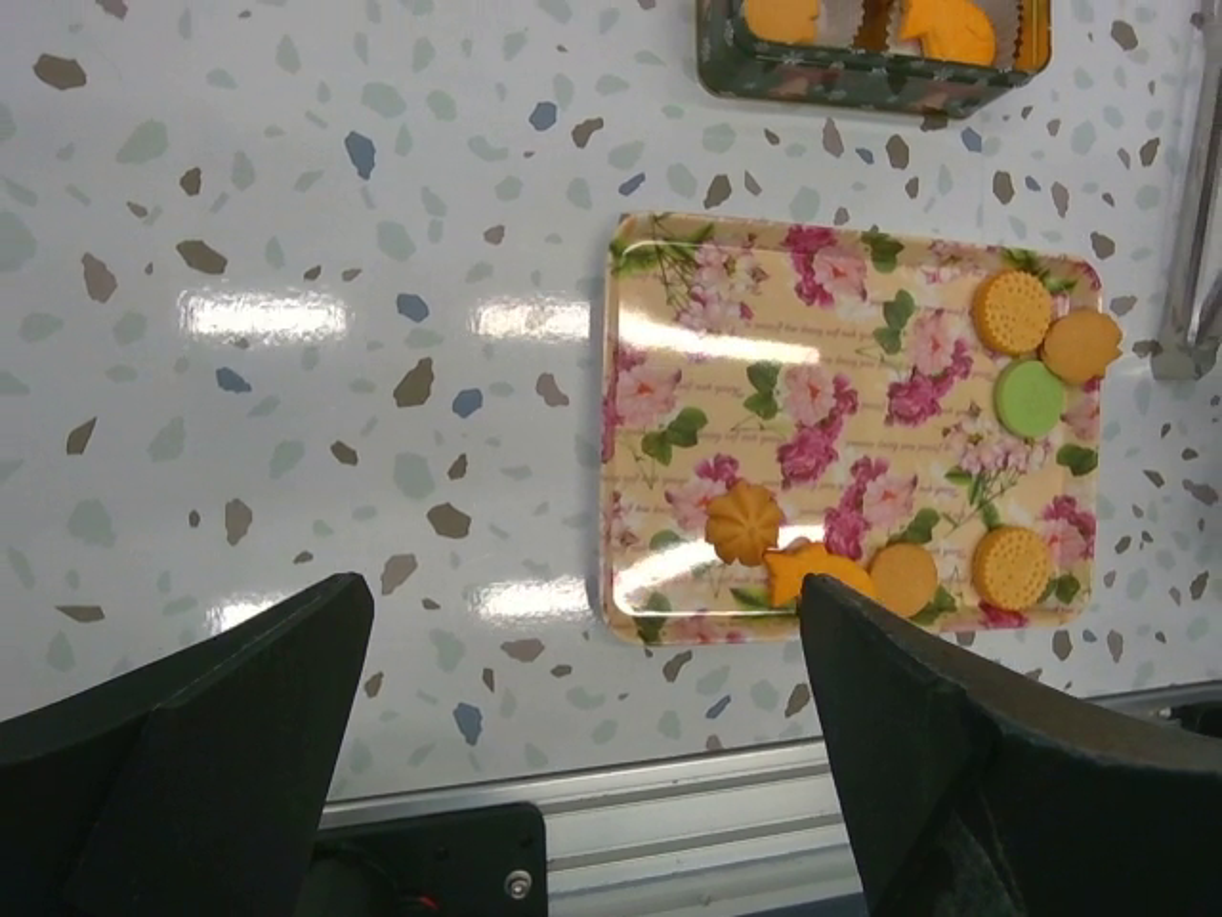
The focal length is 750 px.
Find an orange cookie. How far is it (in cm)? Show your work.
Position in the image: (1012, 306)
Endpoints: (1012, 272), (1012, 354)
Size in the image = 354 - 272 = 82 px
Actual size: about 4.6 cm
Distance = focal length * actual size / size in the image = 750 * 4.6 / 82 = 42.1 cm
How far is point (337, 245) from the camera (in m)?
0.341
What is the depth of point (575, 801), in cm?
37.5
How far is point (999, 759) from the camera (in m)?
0.074
